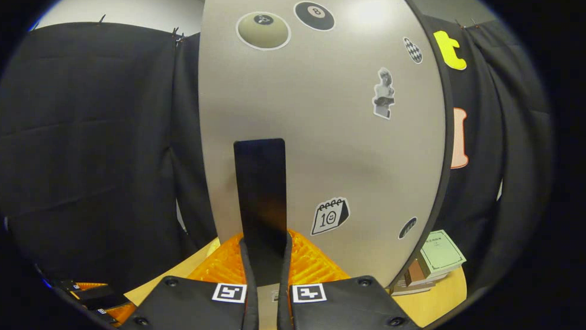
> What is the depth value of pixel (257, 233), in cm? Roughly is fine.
approx. 11 centimeters
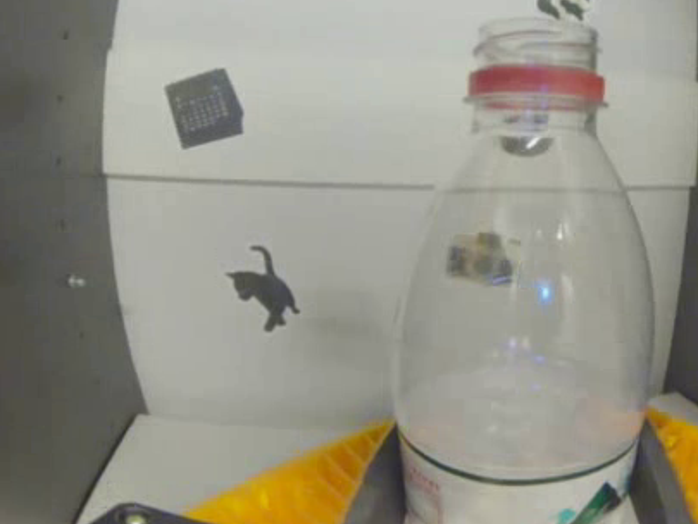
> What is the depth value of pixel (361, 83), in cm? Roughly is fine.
approx. 26 centimeters
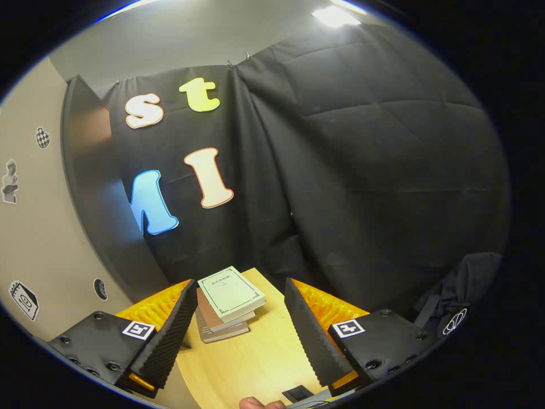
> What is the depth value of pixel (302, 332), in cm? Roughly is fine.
approx. 9 centimeters
